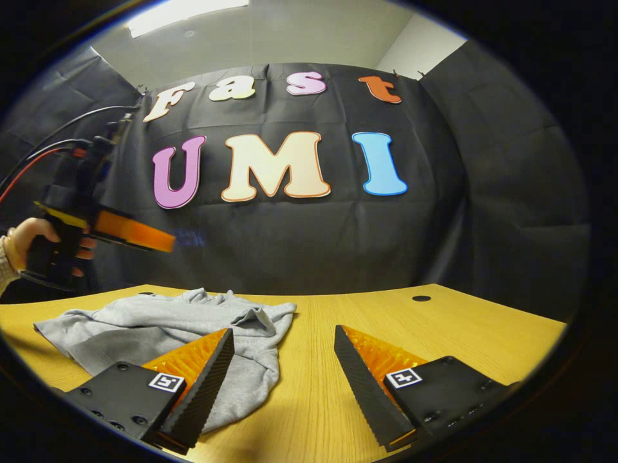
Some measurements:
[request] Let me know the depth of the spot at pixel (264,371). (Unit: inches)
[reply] 7.7
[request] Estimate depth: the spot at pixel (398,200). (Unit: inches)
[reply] 26.0
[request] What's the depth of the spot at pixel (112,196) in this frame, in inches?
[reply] 25.2
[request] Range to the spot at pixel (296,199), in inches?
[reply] 26.0
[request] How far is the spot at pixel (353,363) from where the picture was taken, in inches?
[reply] 3.9
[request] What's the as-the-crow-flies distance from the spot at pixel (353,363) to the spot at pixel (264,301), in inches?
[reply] 20.3
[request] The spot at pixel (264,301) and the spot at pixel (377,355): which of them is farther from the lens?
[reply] spot at pixel (264,301)
